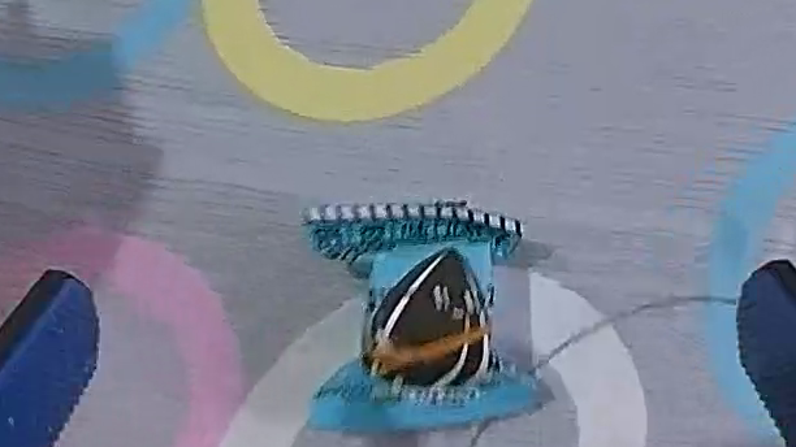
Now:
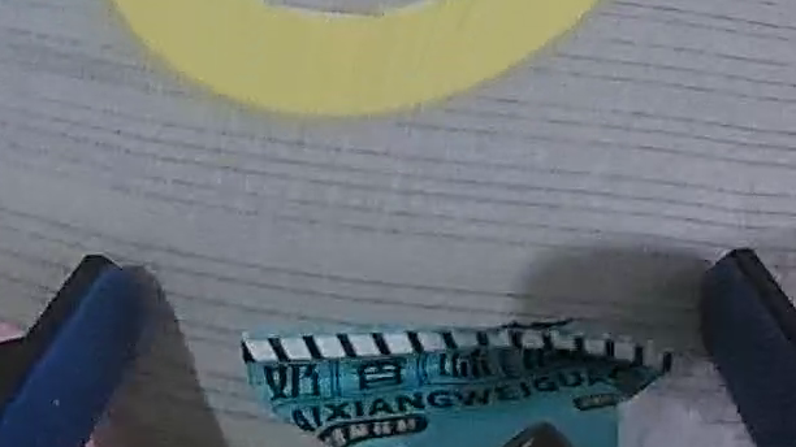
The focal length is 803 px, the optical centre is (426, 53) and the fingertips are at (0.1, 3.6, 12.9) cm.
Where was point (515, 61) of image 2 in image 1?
[448, 89]
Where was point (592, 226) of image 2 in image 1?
[489, 178]
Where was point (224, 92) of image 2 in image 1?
[288, 109]
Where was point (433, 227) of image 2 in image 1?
[404, 177]
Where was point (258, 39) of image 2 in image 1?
[305, 81]
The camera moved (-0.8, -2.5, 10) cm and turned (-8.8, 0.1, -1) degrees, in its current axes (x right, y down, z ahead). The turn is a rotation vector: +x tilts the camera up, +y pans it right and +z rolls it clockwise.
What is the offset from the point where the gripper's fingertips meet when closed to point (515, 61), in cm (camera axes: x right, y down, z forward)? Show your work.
Match in image 1: (448, 89)
Lens distortion: small
Corrected for the turn = (448, 89) rotated by (8.8, -0.1, 1) degrees = (447, -34)
Shift in y = -34 − 61 = -95 px
Pixels from centre = -34 − 53 = -87 px
Depth = (focal length × move down − pixels from centre × move ahead) ÷ shift = (803 × (-2.5) − (-87) × 10) ÷ (-95) = (-2007.5 − (-870)) ÷ (-95) = -1137.5 ÷ (-95) = 12.0 cm
Right of the camera = (x − centre x) × depth ÷ focal length = (515 − 426) × 12.0 ÷ 803 = 1.3 cm
Down from the camera = (y − centre y) × depth ÷ focal length = (61 − 53) × 12.0 ÷ 803 = 0.1 cm
From the fingertips = (right, down, depth) − fingertips = (1.3, 0.1, 12.0) − (0.1, 3.6, 12.9) = (1.2, -3.5, -0.9) cm
Would the fingertips close on that exact spot? no
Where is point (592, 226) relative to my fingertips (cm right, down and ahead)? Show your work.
Match in image 1: (489, 178)
Lens distortion: small
Corrected for the turn = (489, 178) rotated by (8.8, -0.1, 1) degrees = (486, 55)
Shift in y = 55 − 226 = -171 px
Pixels from centre = 55 − 53 = 2 px
Depth = (focal length × move down − pixels from centre × move ahead) ÷ shift = (803 × (-2.5) − 2 × 10) ÷ (-171) = (-2007.5 − 20) ÷ (-171) = -2027.5 ÷ (-171) = 11.9 cm
Right of the camera = (x − centre x) × depth ÷ focal length = (592 − 426) × 11.9 ÷ 803 = 2.5 cm
Down from the camera = (y − centre y) × depth ÷ focal length = (226 − 53) × 11.9 ÷ 803 = 2.6 cm
From the fingertips = (right, down, depth) − fingertips = (2.5, 2.6, 11.9) − (0.1, 3.6, 12.9) = (2.4, -1.0, -1.0) cm
Would the fingertips close on that exact spot? maybe
